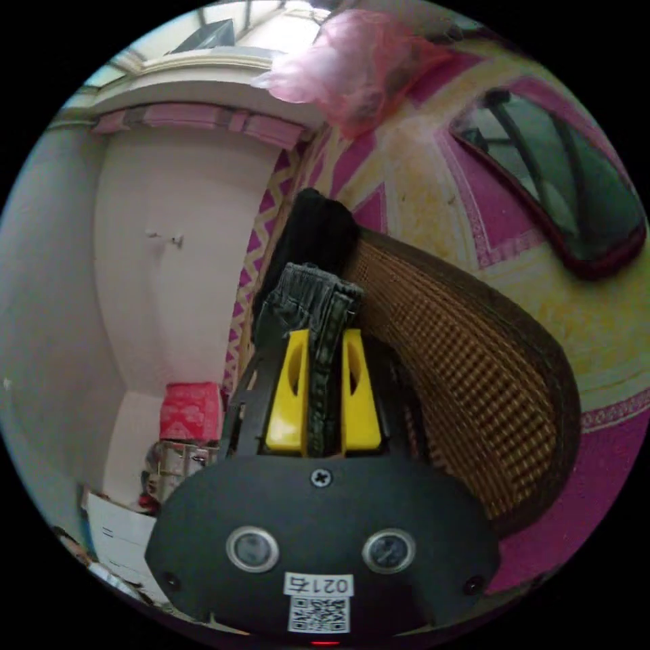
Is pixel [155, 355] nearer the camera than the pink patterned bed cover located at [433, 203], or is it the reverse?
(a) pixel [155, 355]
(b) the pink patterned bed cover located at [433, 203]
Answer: (b) the pink patterned bed cover located at [433, 203]
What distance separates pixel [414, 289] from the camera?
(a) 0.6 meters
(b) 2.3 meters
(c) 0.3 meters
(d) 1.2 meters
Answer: (c) 0.3 meters
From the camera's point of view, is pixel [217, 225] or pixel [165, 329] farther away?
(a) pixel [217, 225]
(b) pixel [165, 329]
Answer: (b) pixel [165, 329]
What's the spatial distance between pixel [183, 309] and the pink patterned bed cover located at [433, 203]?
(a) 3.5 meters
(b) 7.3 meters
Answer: (a) 3.5 meters
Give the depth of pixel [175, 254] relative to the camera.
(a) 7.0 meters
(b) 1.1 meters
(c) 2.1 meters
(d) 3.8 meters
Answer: (c) 2.1 meters
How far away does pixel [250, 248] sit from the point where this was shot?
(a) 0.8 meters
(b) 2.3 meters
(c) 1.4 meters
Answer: (b) 2.3 meters
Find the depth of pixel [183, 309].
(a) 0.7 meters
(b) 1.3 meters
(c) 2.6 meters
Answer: (c) 2.6 meters
